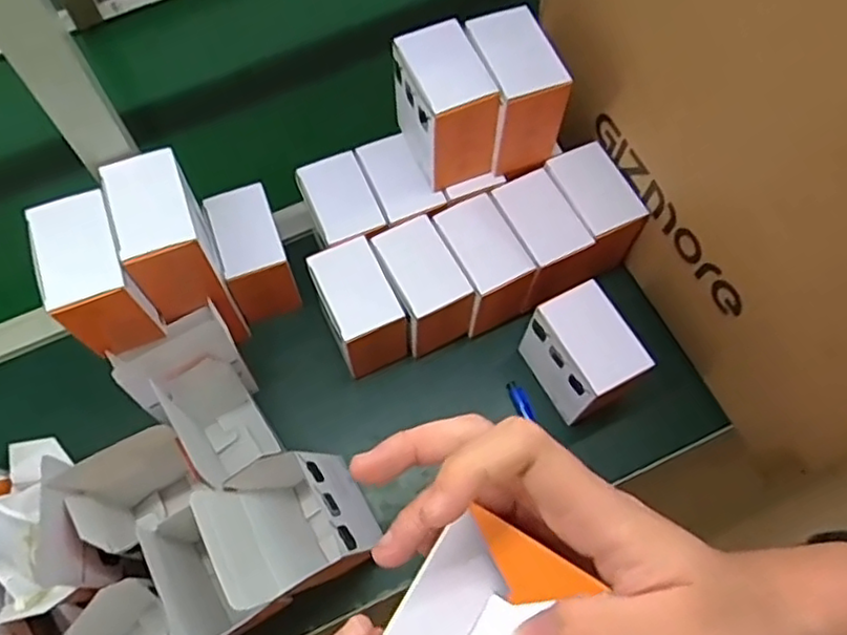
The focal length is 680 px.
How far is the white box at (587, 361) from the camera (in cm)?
66.3
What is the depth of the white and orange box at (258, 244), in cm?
71.1
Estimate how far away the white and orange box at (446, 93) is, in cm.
64.4
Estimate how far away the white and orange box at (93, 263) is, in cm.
58.3
